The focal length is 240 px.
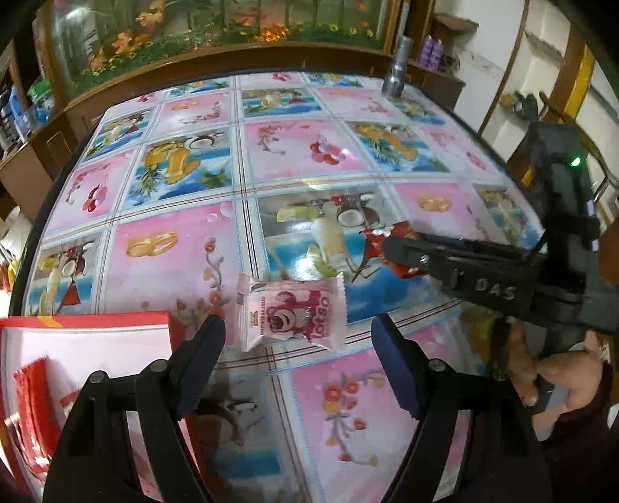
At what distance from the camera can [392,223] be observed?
21.1cm

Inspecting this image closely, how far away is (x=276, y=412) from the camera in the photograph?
12.5 centimetres

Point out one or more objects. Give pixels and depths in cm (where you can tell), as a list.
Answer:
- glossy tablecloth (310, 163): 24.7 cm
- red box (89, 341)
- pink bear packet (294, 313): 14.4 cm

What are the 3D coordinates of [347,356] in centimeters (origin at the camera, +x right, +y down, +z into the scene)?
(3.3, 6.8, 14.7)

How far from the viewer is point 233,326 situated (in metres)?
0.153

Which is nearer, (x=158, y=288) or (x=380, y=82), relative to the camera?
(x=158, y=288)

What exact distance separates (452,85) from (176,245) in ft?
5.775

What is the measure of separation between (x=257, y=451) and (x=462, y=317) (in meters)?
0.188

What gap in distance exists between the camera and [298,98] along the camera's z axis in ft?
1.149

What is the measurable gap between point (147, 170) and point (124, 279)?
14.5cm

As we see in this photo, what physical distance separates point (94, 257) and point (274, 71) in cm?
50.1

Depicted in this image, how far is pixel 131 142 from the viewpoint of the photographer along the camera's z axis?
0.269 meters

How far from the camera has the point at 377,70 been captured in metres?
1.018

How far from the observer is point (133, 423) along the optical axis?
10.0 cm

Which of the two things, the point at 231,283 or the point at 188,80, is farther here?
the point at 188,80

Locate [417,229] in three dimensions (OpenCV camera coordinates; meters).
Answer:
(0.115, -0.023, 0.210)

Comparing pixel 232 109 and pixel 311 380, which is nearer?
pixel 311 380

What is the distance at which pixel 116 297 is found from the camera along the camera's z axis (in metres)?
0.153
